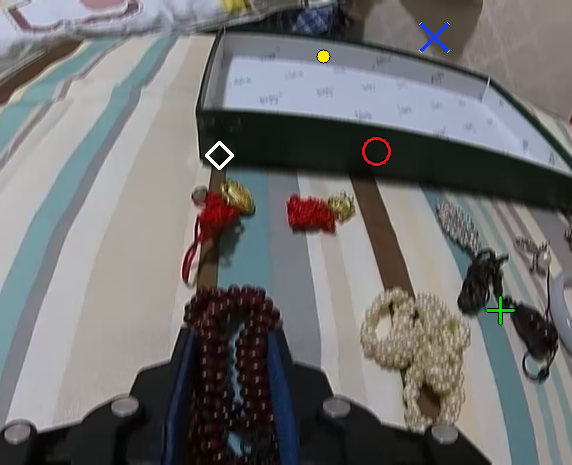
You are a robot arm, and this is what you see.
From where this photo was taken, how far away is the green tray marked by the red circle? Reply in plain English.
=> Roughly 201 millimeters.
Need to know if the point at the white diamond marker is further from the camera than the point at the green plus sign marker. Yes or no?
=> yes
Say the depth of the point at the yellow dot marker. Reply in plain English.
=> Estimated at 350 millimeters.
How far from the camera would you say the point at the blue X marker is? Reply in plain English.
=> The depth is 844 millimeters.
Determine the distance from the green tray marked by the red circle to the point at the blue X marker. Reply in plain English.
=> Roughly 903 millimeters in a straight line.
